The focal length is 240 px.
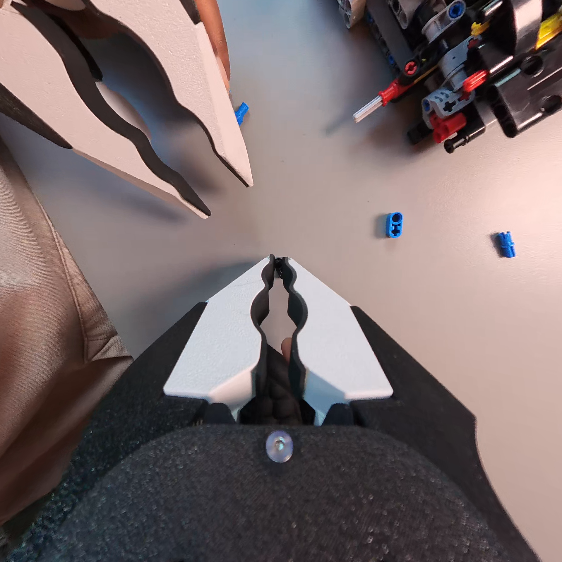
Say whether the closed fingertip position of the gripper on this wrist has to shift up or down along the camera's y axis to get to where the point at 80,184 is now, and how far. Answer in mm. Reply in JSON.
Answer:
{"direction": "up", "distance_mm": 59}

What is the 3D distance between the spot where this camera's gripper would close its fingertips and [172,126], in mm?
117

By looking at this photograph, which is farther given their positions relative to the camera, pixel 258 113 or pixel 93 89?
pixel 258 113

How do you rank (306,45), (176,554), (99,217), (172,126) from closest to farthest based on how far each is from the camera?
1. (176,554)
2. (306,45)
3. (172,126)
4. (99,217)

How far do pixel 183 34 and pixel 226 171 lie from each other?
7.6 cm

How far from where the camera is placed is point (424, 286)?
15.3cm

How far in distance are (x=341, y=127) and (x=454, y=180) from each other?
2.93 inches

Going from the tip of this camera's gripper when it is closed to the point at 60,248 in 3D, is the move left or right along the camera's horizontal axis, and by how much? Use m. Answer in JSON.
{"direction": "left", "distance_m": 0.179}

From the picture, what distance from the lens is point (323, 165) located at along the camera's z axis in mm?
149

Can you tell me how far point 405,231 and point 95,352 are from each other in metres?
0.269

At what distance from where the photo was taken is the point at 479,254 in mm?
144

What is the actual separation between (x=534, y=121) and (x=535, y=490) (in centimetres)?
23.6

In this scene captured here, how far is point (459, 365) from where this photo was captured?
0.159 metres

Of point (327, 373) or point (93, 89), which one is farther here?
point (93, 89)

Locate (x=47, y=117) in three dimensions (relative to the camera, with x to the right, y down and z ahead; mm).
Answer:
(-93, -65, 94)

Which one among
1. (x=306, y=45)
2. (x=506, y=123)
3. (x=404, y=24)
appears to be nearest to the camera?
(x=506, y=123)

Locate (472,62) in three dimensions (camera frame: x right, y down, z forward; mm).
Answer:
(77, -88, 95)

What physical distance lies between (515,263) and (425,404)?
13.8 cm

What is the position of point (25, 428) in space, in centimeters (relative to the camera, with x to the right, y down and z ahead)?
(-19.7, 11.4, 18.2)

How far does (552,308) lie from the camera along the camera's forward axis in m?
0.143

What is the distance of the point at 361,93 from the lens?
138 millimetres

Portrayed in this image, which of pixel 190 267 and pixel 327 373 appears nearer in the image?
pixel 327 373

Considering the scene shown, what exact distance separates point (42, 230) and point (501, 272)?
326 mm

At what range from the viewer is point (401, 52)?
122mm

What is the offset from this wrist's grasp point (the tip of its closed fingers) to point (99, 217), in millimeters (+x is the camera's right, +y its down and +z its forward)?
(-141, -34, 30)

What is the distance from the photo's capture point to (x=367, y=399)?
63 millimetres

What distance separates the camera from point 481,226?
0.463 feet
